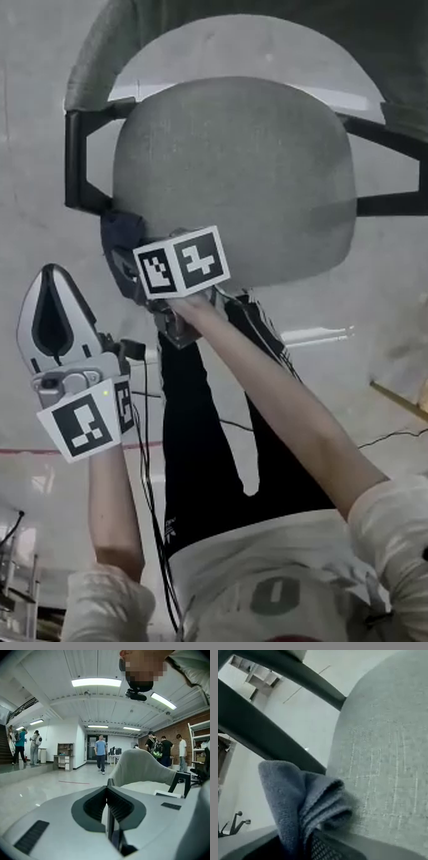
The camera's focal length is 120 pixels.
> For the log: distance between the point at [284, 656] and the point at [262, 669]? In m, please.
3.27
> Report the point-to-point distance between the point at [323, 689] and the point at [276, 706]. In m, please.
2.18
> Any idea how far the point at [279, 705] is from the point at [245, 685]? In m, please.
2.01
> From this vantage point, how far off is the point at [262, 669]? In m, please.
2.34
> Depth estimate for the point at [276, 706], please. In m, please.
2.03
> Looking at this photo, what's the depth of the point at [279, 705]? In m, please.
1.92
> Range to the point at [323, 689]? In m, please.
0.19
